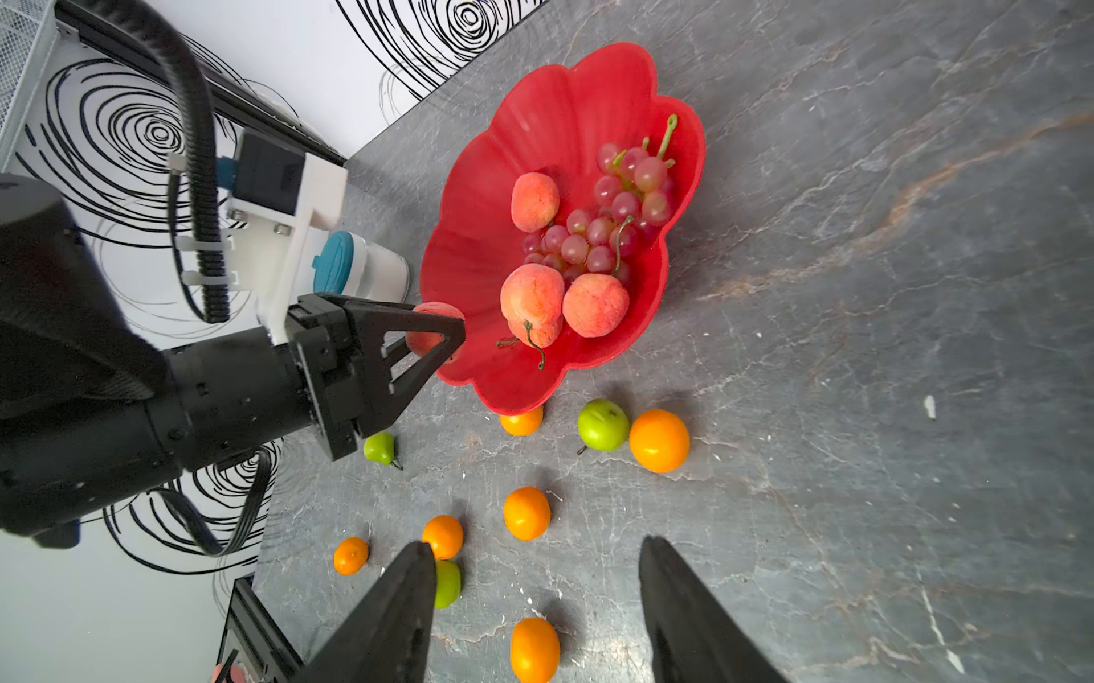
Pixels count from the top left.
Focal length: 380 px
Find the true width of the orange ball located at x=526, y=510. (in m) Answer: 0.031 m.
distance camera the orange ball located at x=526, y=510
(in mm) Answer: 254 mm.
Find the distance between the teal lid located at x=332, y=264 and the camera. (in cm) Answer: 42.8 cm.
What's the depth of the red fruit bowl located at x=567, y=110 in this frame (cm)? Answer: 30.3 cm.
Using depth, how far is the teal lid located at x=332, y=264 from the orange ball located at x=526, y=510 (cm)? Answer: 33.6 cm.
